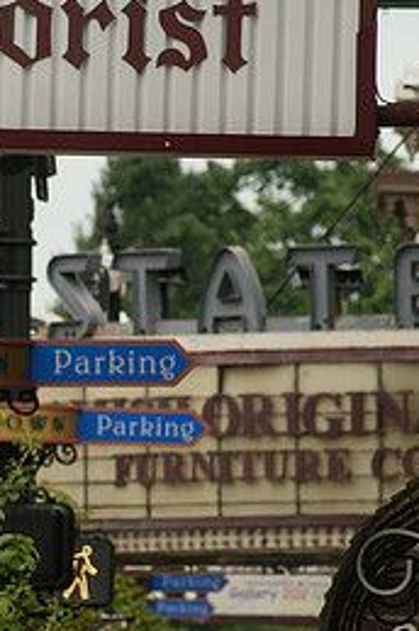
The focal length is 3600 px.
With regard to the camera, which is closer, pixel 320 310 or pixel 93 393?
pixel 93 393

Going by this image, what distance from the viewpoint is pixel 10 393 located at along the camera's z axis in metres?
16.4

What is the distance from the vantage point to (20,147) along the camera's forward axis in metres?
10.5

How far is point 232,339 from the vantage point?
38536 mm

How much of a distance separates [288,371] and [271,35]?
2803 centimetres

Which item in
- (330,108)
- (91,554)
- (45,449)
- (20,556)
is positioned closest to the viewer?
(330,108)

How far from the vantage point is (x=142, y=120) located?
10492 mm

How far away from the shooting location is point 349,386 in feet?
126

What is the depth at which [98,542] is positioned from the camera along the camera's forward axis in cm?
2297

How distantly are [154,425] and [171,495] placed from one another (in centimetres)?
2082

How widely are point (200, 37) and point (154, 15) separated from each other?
16 cm

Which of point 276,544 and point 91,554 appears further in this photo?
point 276,544

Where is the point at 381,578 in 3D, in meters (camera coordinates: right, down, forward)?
(0.71, 1.08, 14.81)

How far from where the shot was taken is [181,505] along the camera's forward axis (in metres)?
39.4

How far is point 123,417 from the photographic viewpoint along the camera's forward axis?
18239mm

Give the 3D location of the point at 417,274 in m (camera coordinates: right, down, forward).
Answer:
(2.68, -0.53, 46.47)

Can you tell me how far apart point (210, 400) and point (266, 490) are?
1.15 m

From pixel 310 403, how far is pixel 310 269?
9.40 m

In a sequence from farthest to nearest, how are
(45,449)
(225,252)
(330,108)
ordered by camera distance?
(225,252)
(45,449)
(330,108)

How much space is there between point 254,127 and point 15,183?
27.2 feet

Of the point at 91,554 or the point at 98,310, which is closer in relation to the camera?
the point at 91,554

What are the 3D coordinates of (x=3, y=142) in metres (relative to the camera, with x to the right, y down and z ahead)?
(-0.60, -0.50, 10.52)

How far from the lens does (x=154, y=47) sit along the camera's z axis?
10.5 meters
